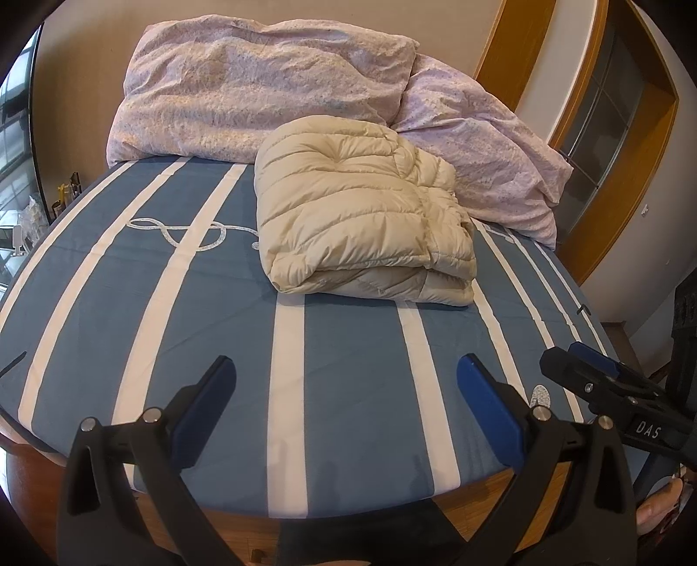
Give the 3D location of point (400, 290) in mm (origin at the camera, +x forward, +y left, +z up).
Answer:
(292, -59, -7)

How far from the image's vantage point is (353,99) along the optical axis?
0.434 metres

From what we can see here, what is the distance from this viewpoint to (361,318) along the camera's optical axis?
0.277m

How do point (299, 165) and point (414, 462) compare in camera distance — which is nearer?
point (414, 462)

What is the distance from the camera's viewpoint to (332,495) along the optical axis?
0.151 metres

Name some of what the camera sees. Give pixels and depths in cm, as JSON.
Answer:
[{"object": "blue-and-white striped bed sheet", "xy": [349, 392], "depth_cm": 21.6}, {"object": "pink duvet", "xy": [262, 87], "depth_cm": 39.9}]

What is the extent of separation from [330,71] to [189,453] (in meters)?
0.574

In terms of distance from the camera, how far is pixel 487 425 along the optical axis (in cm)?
7.8

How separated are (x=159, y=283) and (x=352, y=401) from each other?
0.743 feet

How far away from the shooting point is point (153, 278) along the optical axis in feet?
0.767

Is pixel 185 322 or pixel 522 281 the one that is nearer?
pixel 185 322

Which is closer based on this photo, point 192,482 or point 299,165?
point 192,482

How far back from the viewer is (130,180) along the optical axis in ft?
1.136

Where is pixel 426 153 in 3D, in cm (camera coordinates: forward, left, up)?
(39.9, -13.3, 22.0)

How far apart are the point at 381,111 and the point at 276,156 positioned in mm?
315

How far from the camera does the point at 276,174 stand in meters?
0.296

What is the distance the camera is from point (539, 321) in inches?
14.70

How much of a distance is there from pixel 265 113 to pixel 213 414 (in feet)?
1.704
